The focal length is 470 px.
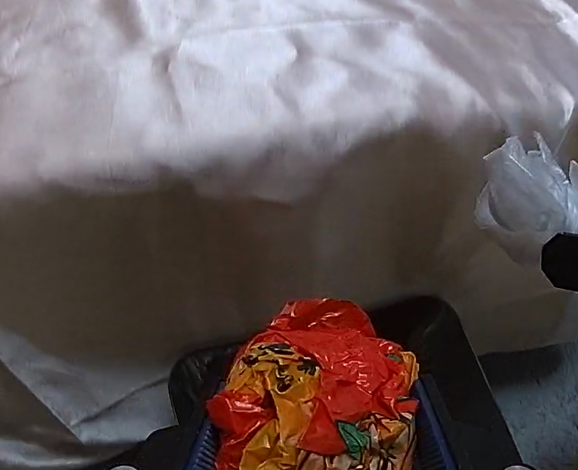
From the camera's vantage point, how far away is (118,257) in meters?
0.18

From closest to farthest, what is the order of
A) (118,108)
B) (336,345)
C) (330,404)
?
(330,404)
(336,345)
(118,108)

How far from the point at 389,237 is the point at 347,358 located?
0.13 meters

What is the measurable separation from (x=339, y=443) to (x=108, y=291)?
0.460 feet

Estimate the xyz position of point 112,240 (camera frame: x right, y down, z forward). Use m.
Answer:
(-0.067, 0.001, 0.171)

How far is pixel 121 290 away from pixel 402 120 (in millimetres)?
136

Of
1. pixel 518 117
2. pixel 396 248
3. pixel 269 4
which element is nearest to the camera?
pixel 518 117

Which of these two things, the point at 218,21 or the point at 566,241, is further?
the point at 218,21

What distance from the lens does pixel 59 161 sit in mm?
146

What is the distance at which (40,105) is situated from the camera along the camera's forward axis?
159mm

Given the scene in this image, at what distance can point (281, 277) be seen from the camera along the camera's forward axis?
227 mm

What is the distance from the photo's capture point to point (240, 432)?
0.09m

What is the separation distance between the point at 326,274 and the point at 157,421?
0.584 feet

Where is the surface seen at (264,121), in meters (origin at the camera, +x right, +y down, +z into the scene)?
(-0.009, -0.040, 0.164)

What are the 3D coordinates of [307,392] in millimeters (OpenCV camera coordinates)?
(4, 33, 94)

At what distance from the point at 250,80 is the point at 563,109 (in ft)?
0.49

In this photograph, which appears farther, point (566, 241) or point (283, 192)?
point (283, 192)

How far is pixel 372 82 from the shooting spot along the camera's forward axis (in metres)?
0.18

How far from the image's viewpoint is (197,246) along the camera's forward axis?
0.621 feet

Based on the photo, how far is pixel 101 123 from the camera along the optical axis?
0.16m

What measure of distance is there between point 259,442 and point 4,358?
6.99 inches

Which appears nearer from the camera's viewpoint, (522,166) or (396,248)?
(522,166)

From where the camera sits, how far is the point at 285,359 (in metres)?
0.10
